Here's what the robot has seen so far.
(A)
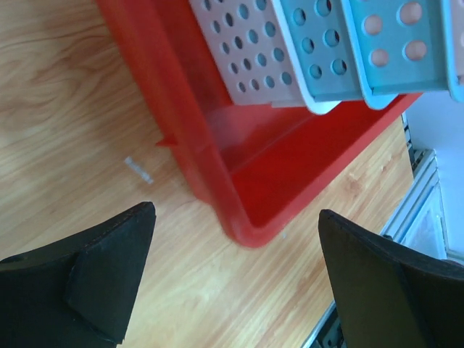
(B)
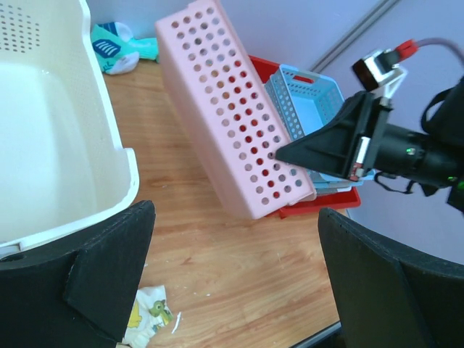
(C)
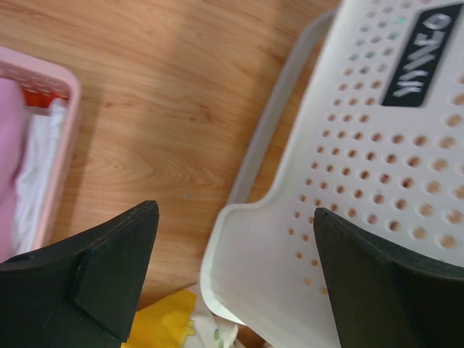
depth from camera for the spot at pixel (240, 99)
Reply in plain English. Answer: In this image, the depth of the spot at pixel (240, 99) is roughly 371 mm.
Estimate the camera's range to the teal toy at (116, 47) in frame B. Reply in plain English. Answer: The z-distance from the camera to the teal toy at (116, 47) in frame B is 588 mm.
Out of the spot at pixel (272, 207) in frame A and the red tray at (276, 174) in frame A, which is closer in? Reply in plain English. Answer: Of the two, the spot at pixel (272, 207) in frame A and the red tray at (276, 174) in frame A, the one nearest the camera is the spot at pixel (272, 207) in frame A.
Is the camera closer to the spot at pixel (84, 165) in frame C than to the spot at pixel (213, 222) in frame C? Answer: Yes.
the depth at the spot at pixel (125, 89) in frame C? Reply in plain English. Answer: The camera sees the spot at pixel (125, 89) in frame C at a depth of 322 mm.
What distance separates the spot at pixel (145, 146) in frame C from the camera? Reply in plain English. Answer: The range from the camera to the spot at pixel (145, 146) in frame C is 329 mm.
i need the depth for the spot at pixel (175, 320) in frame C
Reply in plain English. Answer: The estimated depth of the spot at pixel (175, 320) in frame C from the camera is 291 mm.
